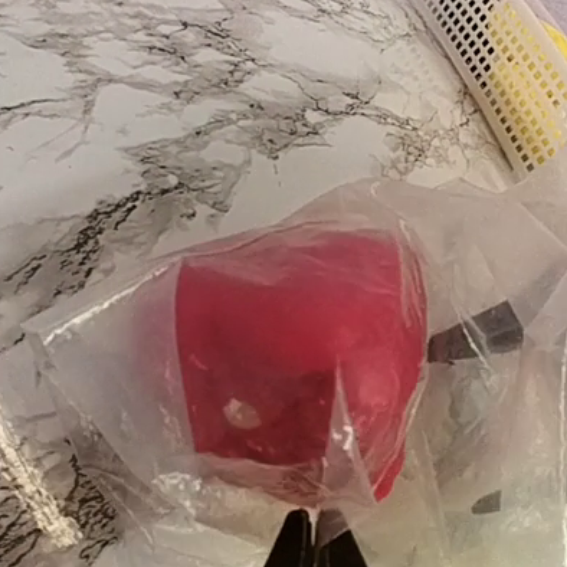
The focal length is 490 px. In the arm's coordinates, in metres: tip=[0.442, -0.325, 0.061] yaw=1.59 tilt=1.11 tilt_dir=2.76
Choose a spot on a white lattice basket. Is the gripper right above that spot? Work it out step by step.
White lattice basket: pixel (537, 94)
Going straight down, the gripper lands at: (216, 531)
Error right in the image ≈ 0.238 m
Error up in the image ≈ 0.324 m
Image right, in the arm's axes = (cos(yaw), sin(yaw)) = (cos(1.59), sin(1.59)) = (-0.019, 1.000)
Image up, in the arm's axes = (-sin(yaw), cos(yaw)) = (-1.000, -0.019)
Move = error right × image right + error up × image up = 0.238 × (-0.019, 1.000) + 0.324 × (-1.000, -0.019) = (-0.329, 0.232) m
Target = tip + move = (0.442, -0.325) + (-0.329, 0.232) = (0.113, -0.093) m
Length of the move = √((-0.329)² + 0.232²) = 0.403 m
Lined up (within 0.02 m)? 0.403 ≥ 0.02, so no
